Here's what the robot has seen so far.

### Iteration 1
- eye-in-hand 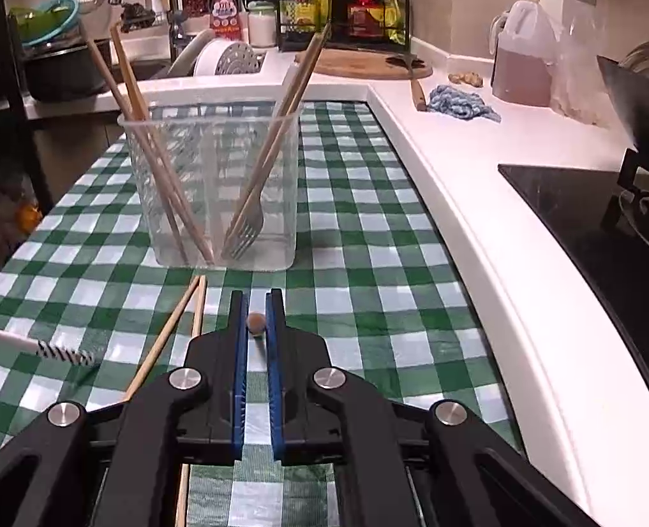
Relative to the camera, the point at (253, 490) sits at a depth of 21 cm.

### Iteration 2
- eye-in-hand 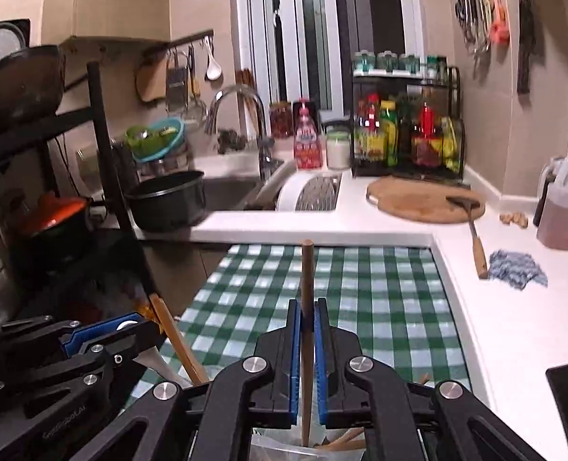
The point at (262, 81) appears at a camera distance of 118 cm.
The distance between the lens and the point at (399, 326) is 43 cm.
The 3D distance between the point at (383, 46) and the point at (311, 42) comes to 30 cm.
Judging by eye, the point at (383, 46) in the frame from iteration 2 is 96 cm from the camera.

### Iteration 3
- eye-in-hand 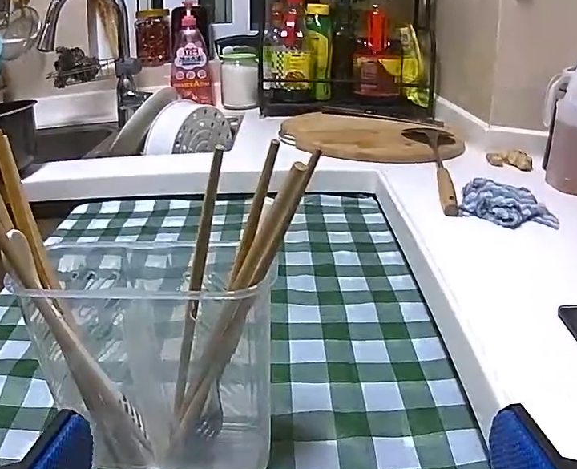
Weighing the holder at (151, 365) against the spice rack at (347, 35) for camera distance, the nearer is the holder.
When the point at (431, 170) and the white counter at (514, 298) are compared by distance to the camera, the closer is the white counter at (514, 298).
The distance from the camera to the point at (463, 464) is 30 cm.
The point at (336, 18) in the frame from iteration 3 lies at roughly 110 cm from the camera.
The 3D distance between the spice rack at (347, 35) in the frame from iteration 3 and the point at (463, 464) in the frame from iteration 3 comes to 102 cm.
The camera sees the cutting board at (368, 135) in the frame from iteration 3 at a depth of 86 cm.
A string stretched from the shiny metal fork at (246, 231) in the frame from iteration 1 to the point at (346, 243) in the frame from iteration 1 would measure 11 cm.
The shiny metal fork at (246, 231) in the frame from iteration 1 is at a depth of 35 cm.
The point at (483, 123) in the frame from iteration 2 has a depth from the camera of 67 cm.
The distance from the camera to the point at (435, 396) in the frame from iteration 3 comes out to 37 cm.
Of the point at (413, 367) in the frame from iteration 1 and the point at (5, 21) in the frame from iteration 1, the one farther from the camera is the point at (5, 21) in the frame from iteration 1.
